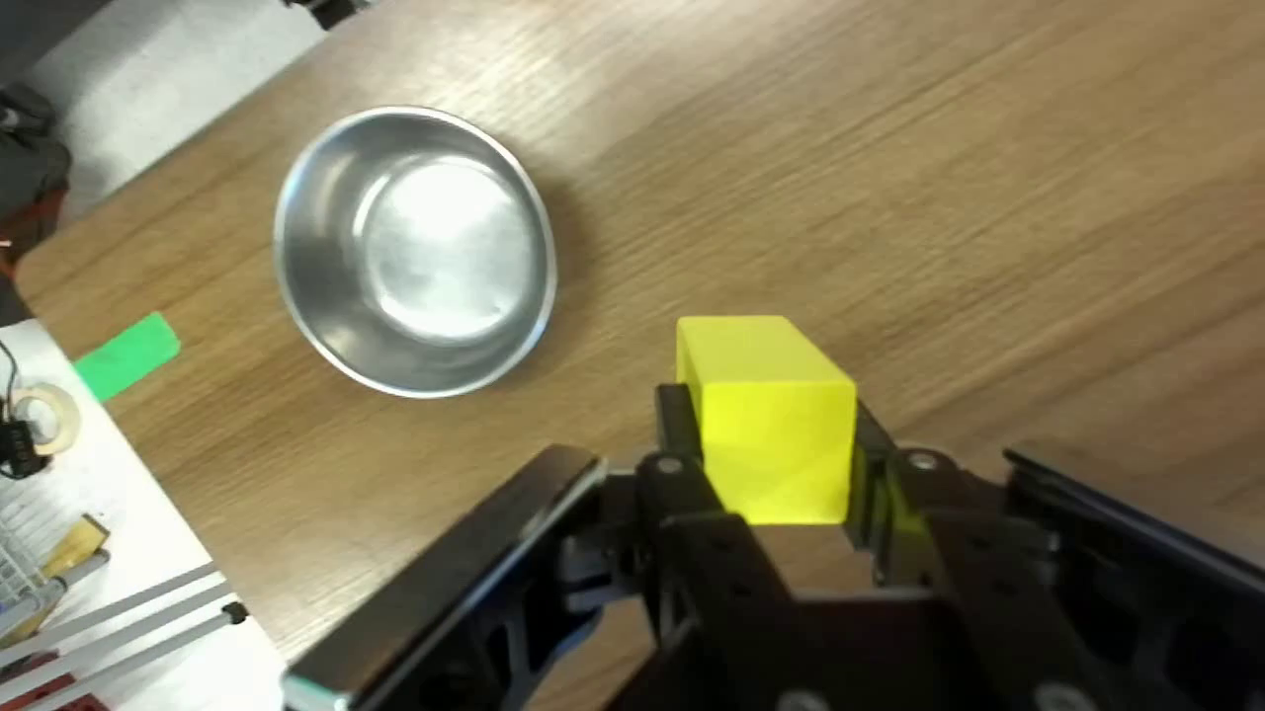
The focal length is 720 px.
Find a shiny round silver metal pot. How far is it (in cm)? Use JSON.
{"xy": [439, 253], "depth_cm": 34.1}
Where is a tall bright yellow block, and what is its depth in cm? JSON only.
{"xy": [777, 454], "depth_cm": 14.5}
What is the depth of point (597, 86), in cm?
32.1
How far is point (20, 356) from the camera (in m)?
1.121
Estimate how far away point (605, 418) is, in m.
0.359
